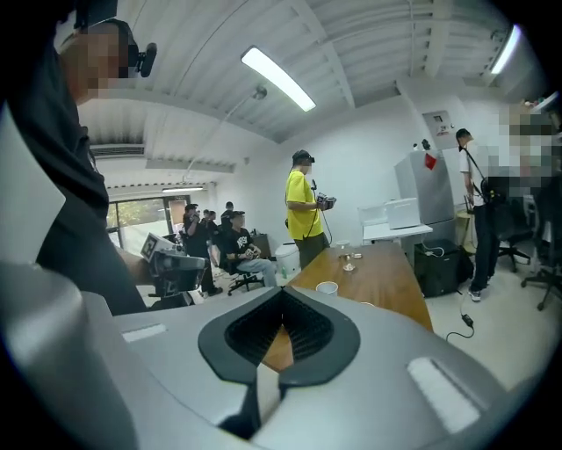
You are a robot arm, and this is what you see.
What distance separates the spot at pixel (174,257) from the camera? Approx. 0.8 feet
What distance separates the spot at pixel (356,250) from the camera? Approx. 2.9 feet
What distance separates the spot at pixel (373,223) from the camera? Approx. 4.7 feet
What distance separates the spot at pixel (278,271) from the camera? Approx. 8.5 feet
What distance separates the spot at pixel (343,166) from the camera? Approx. 6.7 feet
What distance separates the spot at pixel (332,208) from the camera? Approx. 7.5 feet
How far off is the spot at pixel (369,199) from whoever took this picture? Approx. 6.2 feet
